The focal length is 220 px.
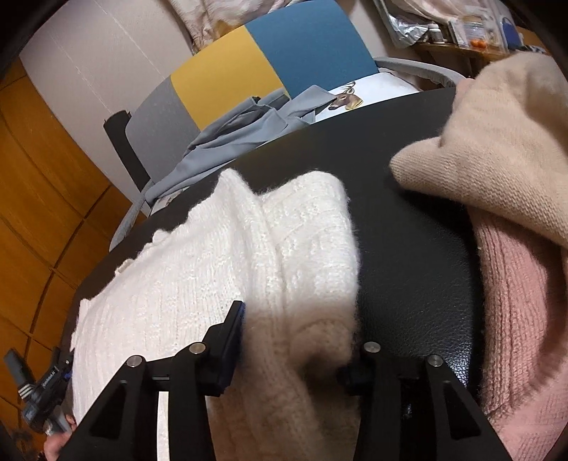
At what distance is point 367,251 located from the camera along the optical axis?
136mm

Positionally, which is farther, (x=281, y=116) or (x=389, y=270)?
(x=281, y=116)

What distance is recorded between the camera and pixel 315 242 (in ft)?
0.392

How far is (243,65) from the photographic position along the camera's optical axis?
0.591 metres

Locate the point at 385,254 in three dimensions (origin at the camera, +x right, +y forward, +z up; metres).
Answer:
(0.065, 0.128, -0.004)

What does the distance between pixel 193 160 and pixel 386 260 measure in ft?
2.424

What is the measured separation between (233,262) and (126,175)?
152.9 cm

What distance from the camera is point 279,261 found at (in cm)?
12.2

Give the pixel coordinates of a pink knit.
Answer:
(514, 319)

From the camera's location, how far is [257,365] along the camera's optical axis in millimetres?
86

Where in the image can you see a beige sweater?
[497, 149]

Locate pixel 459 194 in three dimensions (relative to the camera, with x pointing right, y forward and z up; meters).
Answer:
(0.104, 0.095, 0.032)

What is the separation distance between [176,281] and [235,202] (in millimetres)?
81

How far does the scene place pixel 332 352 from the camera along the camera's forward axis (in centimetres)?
7.6

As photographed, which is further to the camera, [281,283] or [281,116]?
[281,116]

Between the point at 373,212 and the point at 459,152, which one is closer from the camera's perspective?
the point at 459,152

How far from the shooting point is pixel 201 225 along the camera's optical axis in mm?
196

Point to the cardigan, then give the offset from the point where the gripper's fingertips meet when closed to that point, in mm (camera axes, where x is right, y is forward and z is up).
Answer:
(199,277), offset (-63, 22, 15)

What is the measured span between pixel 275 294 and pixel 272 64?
85.0 centimetres

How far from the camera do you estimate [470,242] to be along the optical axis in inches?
3.92
